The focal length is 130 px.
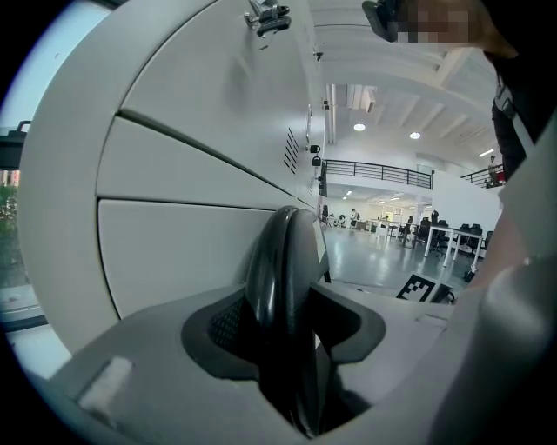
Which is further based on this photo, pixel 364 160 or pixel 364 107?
pixel 364 160

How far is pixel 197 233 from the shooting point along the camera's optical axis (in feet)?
0.217

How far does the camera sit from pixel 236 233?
0.326ft

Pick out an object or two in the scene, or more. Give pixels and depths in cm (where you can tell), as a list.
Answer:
- lockers (191, 130): 5.0 cm
- backrest (278, 287)

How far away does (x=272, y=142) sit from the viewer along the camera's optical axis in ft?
0.439

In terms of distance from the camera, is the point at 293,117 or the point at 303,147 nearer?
the point at 293,117

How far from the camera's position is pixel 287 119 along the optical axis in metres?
0.163

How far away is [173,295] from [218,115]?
0.104 metres

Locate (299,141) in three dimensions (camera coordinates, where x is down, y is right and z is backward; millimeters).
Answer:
(-155, 38, -239)

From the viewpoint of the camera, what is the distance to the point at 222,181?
78 mm

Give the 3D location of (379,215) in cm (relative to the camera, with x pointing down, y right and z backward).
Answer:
(-20.3, 561.4, -645.2)

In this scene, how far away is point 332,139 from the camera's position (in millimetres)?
6294

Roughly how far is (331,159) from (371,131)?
2.786m

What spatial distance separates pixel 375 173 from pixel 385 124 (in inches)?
116.90

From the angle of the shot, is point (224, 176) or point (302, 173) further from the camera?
point (302, 173)

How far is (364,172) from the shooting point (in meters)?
6.107

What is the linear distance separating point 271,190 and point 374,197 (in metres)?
8.309

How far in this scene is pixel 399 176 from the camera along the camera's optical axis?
5419 millimetres
